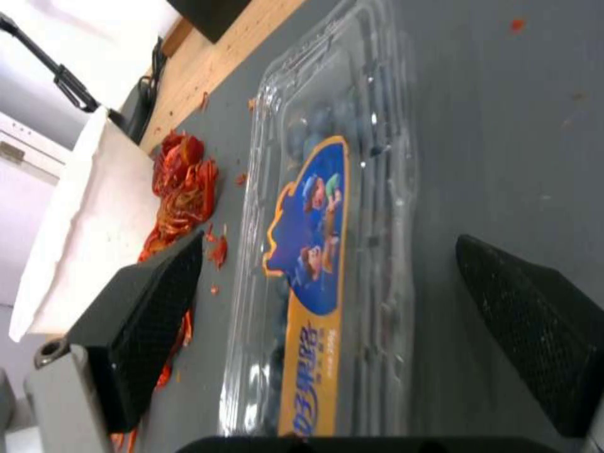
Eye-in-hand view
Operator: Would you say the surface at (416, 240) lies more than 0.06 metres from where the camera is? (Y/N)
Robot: Y
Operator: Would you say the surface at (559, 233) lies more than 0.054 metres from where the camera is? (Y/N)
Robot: Y
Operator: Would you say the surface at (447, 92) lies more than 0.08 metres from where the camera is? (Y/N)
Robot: Y
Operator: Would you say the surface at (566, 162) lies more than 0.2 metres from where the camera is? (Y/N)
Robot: N
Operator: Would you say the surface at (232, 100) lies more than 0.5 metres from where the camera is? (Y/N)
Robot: N
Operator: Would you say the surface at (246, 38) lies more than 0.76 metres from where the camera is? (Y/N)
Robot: N
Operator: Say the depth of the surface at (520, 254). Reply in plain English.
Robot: From the look of it, the surface at (520, 254) is 0.123 metres from the camera.
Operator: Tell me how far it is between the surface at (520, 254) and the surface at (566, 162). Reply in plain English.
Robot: Measured point to point, the surface at (520, 254) and the surface at (566, 162) are 0.033 metres apart.
